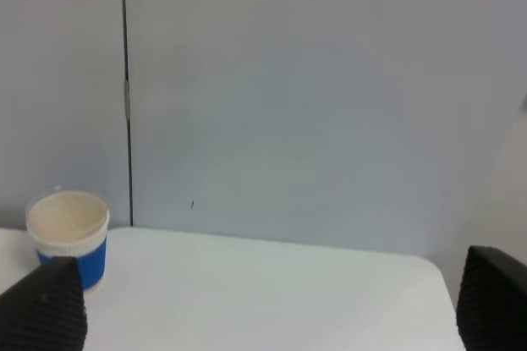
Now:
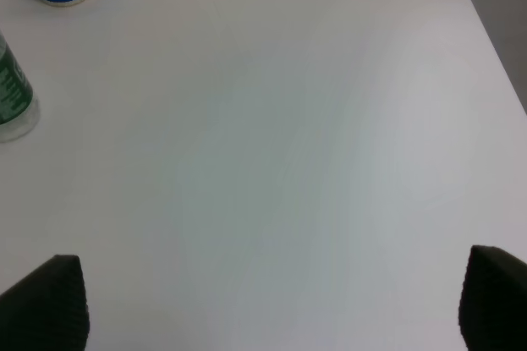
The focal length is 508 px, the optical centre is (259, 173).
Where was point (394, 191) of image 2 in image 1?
out of view
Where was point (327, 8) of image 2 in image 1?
[330, 345]
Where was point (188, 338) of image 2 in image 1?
out of view
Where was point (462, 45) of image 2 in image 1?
out of view
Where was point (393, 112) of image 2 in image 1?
out of view
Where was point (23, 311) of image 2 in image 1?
on the gripper
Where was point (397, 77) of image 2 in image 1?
out of view
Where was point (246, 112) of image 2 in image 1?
out of view
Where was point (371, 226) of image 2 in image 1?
out of view
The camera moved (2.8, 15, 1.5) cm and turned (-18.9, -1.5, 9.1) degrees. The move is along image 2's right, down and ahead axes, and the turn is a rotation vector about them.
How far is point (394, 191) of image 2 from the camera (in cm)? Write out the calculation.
In image 1: out of view, so can't triangulate
Estimated depth ≈ 38.8 cm
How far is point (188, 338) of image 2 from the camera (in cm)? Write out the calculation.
In image 1: out of view, so can't triangulate
Estimated depth ≈ 32.2 cm
